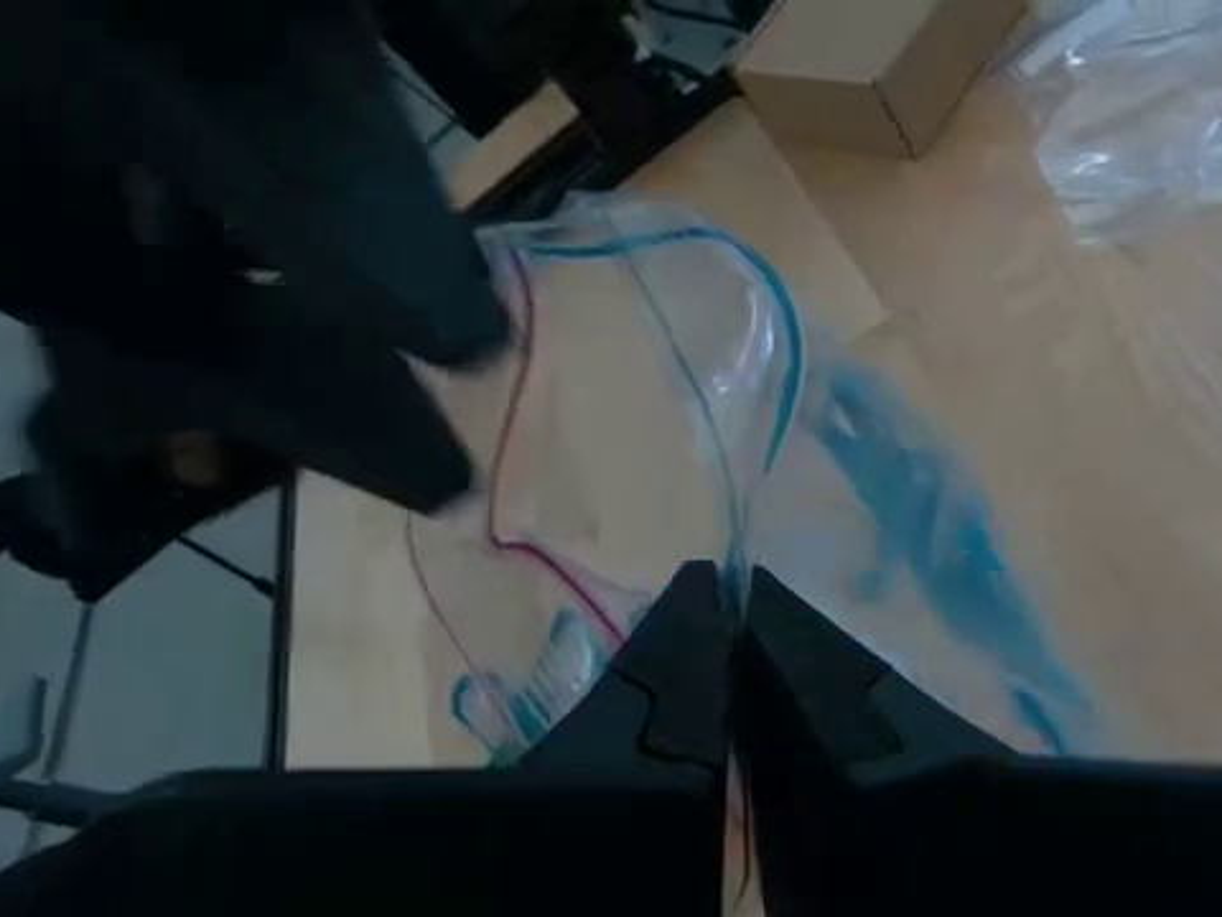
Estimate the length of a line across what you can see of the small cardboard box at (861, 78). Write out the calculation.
Physical size ≈ 11.7 cm
Opposite edges: (739, 78), (973, 78)
Size in the image = 973 - 739 = 234 px
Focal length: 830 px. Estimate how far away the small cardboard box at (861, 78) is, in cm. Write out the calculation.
Depth = focal length · physical size / size in the image = 830 · 11.7 / 234 = 41.5 cm
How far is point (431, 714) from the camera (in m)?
0.43
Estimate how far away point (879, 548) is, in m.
0.31
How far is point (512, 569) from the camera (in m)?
0.44
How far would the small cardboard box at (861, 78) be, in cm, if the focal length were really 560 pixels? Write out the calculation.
Depth = focal length · physical size / size in the image = 560 · 11.7 / 234 = 28.0 cm
